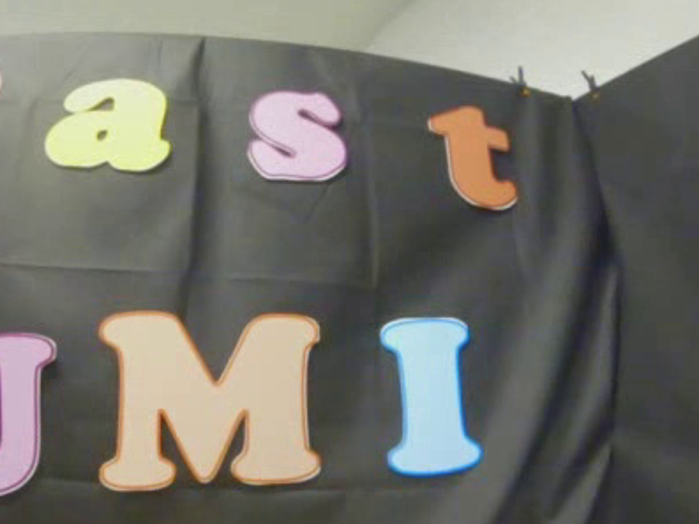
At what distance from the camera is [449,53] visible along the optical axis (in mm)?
1940

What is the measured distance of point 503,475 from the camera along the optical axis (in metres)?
0.896

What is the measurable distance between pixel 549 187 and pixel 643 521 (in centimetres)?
80.1

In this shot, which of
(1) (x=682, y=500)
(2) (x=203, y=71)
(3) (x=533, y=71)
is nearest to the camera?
(1) (x=682, y=500)

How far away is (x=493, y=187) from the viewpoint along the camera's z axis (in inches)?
47.70

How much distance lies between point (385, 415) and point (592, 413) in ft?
1.353

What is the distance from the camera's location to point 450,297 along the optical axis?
1.060 meters

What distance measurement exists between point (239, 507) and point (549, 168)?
104.5 cm

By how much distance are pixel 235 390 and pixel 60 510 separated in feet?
1.164

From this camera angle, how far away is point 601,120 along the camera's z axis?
4.239 feet

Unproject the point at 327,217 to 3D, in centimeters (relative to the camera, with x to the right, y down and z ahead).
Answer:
(-3.8, -9.4, 106.4)

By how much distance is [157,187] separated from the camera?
98.8 centimetres

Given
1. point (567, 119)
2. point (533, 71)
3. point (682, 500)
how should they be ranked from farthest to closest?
point (533, 71)
point (567, 119)
point (682, 500)

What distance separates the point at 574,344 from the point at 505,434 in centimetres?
25.8

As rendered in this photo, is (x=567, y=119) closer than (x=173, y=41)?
No

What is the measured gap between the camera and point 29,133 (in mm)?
954

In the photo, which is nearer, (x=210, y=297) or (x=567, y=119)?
(x=210, y=297)

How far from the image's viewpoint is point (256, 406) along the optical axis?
87.1 cm

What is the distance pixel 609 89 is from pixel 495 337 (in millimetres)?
801

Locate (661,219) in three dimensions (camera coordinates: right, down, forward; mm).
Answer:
(651, -128, 1074)

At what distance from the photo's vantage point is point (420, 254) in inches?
42.75

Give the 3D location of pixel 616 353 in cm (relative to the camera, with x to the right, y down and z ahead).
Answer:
(55.1, 18.2, 107.3)
